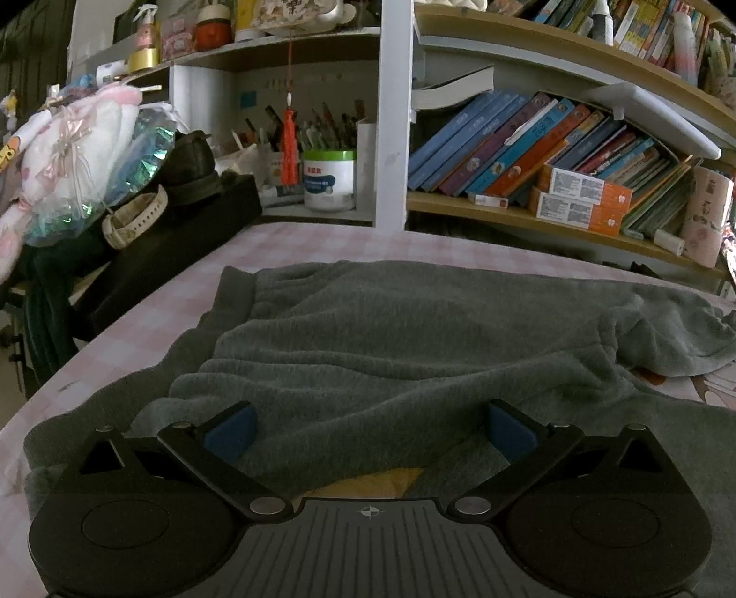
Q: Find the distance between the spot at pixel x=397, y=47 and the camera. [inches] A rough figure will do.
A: 14 inches.
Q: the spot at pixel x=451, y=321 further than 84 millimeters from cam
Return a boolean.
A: True
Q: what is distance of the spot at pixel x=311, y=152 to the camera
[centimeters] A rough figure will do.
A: 52 centimeters.
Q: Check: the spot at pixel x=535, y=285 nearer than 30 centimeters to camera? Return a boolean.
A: True
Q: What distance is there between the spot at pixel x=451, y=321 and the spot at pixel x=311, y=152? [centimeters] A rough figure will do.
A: 43 centimeters.
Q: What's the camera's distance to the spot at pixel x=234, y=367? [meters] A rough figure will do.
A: 0.15 meters.
